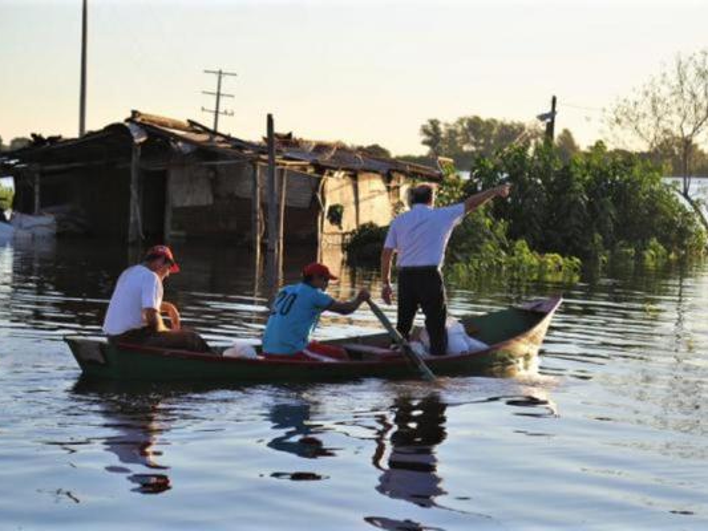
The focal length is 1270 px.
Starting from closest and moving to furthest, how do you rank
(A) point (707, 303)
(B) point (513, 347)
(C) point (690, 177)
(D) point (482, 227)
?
(B) point (513, 347), (A) point (707, 303), (D) point (482, 227), (C) point (690, 177)

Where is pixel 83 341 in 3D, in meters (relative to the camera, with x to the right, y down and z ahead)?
(-2.51, 0.71, 11.80)

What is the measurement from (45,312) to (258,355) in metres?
6.27

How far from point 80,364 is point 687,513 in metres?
6.14

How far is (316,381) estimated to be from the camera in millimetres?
12365

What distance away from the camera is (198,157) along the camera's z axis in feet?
118

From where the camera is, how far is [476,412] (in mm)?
11386

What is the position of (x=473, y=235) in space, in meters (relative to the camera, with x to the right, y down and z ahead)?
(3.13, -0.78, 33.25)

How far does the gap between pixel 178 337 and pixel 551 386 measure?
3870 millimetres

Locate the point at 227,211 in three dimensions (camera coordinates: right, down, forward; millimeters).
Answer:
(-3668, -1564, 37047)

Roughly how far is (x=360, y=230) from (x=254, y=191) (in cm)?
393

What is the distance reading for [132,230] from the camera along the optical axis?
115 ft

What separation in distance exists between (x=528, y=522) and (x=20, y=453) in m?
3.65

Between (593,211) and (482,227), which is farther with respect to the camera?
(593,211)

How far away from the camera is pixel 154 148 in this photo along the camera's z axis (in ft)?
122

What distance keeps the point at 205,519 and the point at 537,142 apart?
35466 millimetres

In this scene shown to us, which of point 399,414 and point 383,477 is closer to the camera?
point 383,477

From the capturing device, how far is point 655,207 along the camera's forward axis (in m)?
44.1

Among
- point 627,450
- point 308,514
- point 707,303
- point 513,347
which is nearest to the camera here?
point 308,514

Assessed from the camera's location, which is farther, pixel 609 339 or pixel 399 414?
pixel 609 339

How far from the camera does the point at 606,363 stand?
15.3 meters

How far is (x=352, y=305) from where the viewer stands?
1228 centimetres

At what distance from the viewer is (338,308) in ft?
40.4
